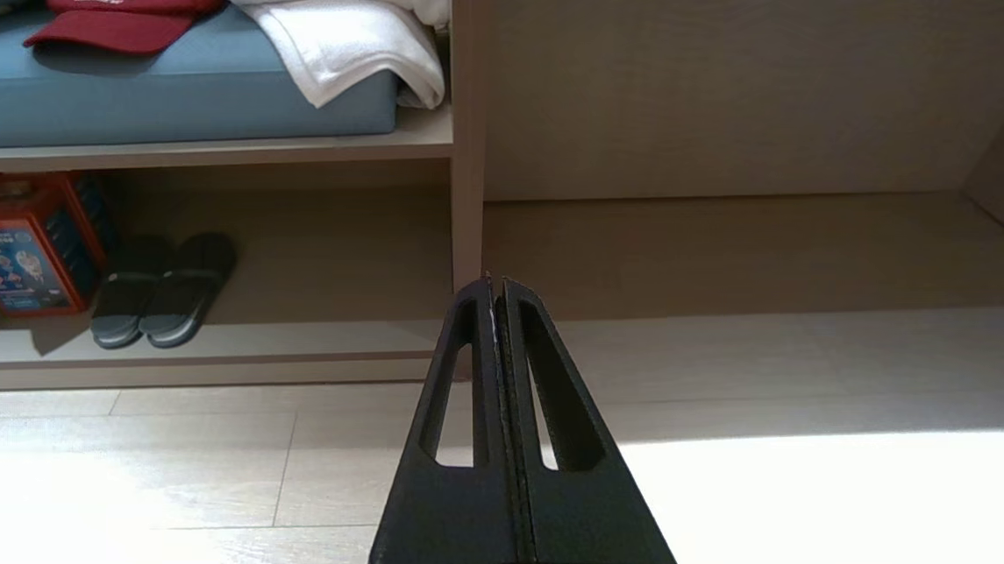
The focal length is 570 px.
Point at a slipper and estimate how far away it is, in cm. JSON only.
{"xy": [202, 264], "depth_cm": 102.6}
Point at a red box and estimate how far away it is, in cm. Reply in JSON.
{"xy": [16, 235], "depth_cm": 87.8}
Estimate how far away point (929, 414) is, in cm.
88.2
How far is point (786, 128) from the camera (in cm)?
117.1
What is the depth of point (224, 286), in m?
1.03
